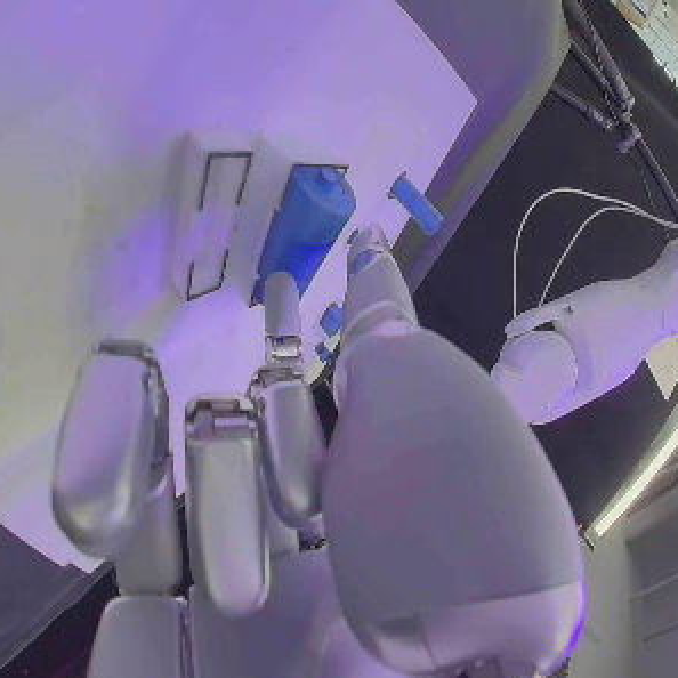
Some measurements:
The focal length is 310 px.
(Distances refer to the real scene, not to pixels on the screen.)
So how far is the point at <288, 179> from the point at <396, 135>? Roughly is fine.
106 millimetres
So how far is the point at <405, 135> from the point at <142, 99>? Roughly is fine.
171 millimetres
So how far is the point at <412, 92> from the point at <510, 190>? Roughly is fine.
578 millimetres
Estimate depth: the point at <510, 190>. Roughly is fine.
605 millimetres
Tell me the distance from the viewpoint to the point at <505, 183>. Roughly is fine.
606 millimetres
